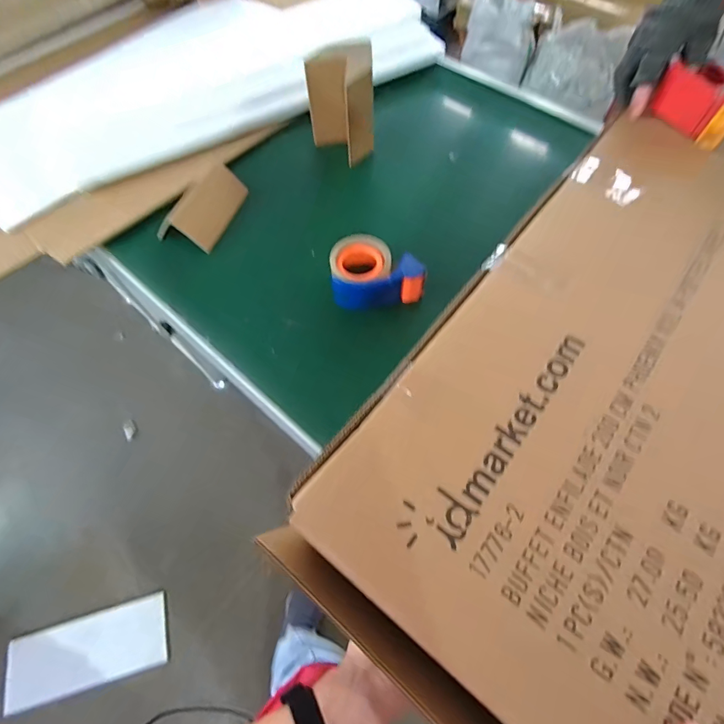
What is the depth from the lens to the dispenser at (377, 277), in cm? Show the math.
Edge pixels: (330, 272), (426, 272)
Physical size across the view: about 14.9 cm
Size in pixels = 426 - 330 = 96 px
Focal length: about 410 px
Depth = focal length * physical size / size in pixels = 410 * 14.9 / 96 = 63.6 cm
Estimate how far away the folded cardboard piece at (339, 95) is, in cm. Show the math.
Edge pixels: (347, 41), (351, 166)
Physical size across the view: about 21.8 cm
Size in pixels = sqrt((351 - 347)^2 + (166 - 41)^2) = 125 px
Depth = focal length * physical size / size in pixels = 410 * 21.8 / 125 = 71.5 cm
